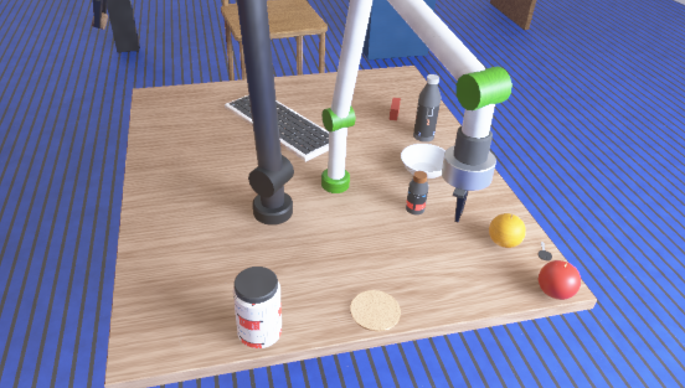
(1) Estimate the distance that separates the coaster at column 375, row 310 and the bowl at column 423, row 159.
Solution: 0.51 m
(2) Estimate the distance that separates the jar at column 257, row 306 and the spot at pixel column 546, row 293.
Solution: 0.56 m
(3) Estimate the distance that separates the spot at pixel column 348, row 151 and the bottle at column 427, row 110.
Solution: 0.23 m
(4) Estimate the distance that separates the spot at pixel column 585, row 373 and the spot at pixel column 315, row 149.
Solution: 1.07 m
(5) Estimate the distance that separates the spot at pixel column 354, row 320 and the spot at pixel column 451, row 159.
Solution: 0.36 m
(6) What distance separates the jar at column 257, row 306 from the camera?
Solution: 0.90 m
(7) How much more depth does the spot at pixel column 315, row 149 have than the coaster at column 375, row 310?
Solution: 0.38 m
(8) what's the gap in depth from the spot at pixel column 429, row 102 to the spot at pixel column 585, row 373
Solution: 0.28 m
